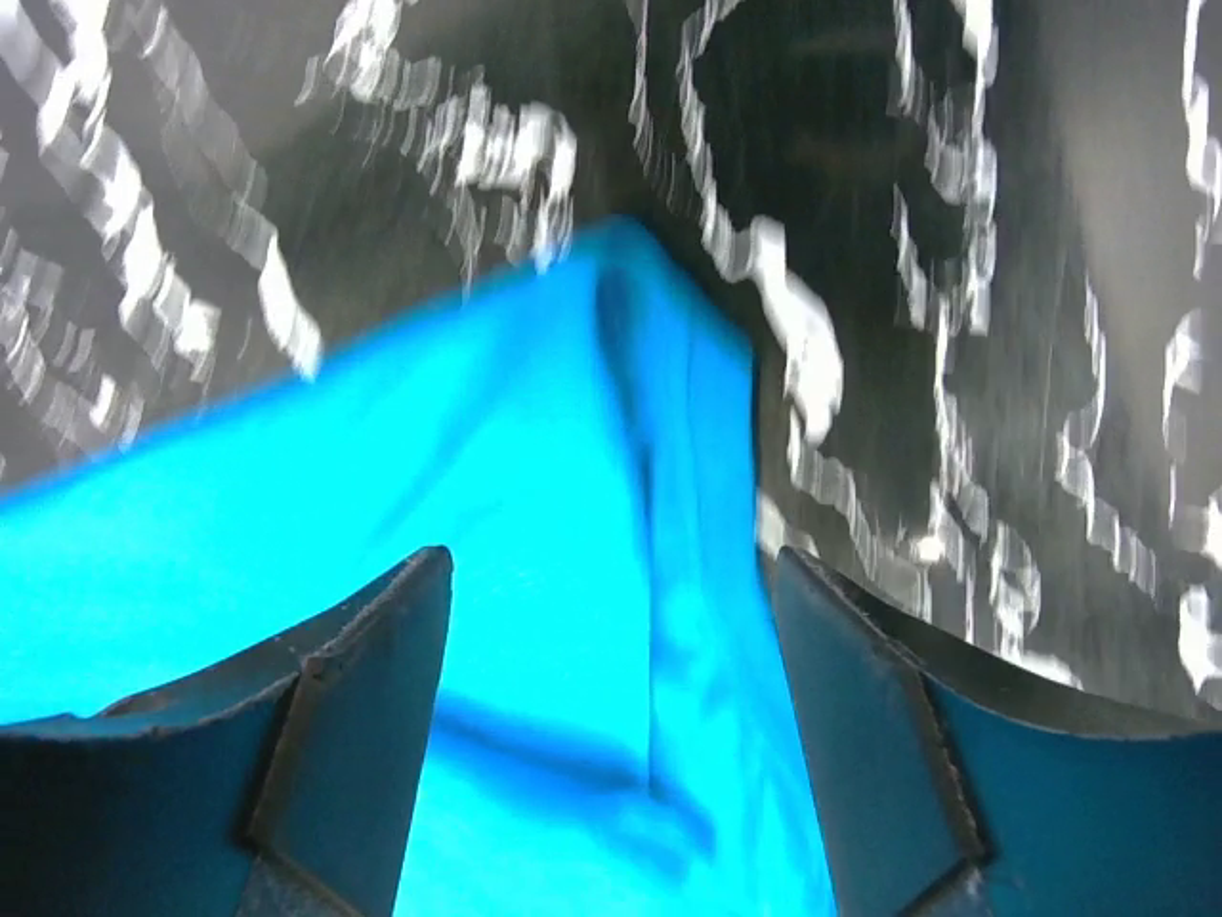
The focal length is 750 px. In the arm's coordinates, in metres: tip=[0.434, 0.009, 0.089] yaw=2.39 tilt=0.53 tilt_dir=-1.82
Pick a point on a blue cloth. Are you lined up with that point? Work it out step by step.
Blue cloth: pixel (548, 425)
Spot straight below the gripper: (681, 436)
Offset right in the picture ≈ -0.039 m
Offset up in the picture ≈ 0.001 m
Picture right, in the arm's axes = (cos(yaw), sin(yaw)) = (cos(2.39), sin(2.39)) = (-0.731, 0.683)
Picture up, in the arm's axes = (-sin(yaw), cos(yaw)) = (-0.683, -0.731)
Move = offset right × picture right + offset up × picture up = -0.039 × (-0.731, 0.683) + 0.001 × (-0.683, -0.731) = (0.028, -0.027) m
Target = tip + move = (0.434, 0.009) + (0.028, -0.027) = (0.462, -0.018) m
Distance to move = √(0.028² + (-0.027)²) = 0.039 m
Lined up (within 0.02 m)? 0.039 ≥ 0.02, so no
